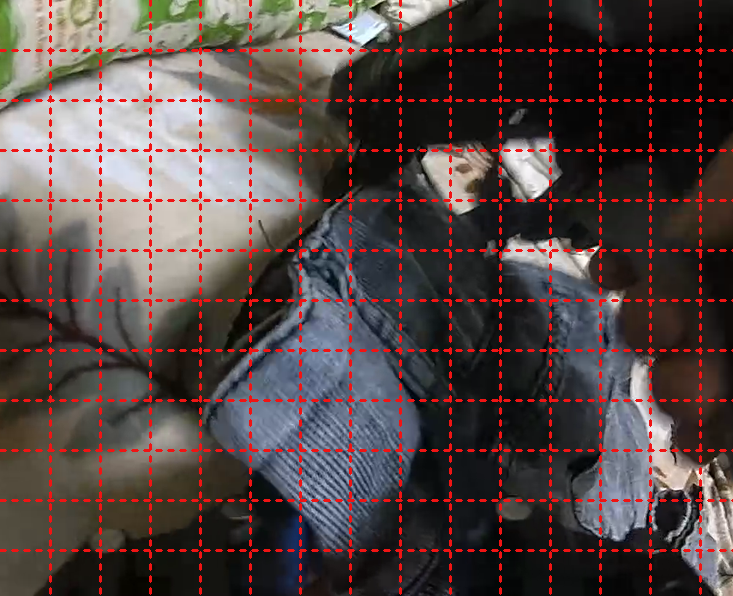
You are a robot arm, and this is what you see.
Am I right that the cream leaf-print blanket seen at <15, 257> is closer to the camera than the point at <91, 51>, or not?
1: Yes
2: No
1

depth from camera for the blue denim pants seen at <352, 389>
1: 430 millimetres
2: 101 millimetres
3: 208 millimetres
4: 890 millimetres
2

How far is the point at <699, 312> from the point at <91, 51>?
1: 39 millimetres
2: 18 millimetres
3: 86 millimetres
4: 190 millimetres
4

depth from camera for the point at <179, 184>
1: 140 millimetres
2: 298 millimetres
1

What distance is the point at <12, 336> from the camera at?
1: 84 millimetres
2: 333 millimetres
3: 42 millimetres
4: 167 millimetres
1

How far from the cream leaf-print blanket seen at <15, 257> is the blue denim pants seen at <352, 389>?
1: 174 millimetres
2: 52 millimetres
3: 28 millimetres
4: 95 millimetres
4

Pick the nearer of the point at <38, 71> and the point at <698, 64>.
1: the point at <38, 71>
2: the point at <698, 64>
2

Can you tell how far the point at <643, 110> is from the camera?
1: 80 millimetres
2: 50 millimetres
1

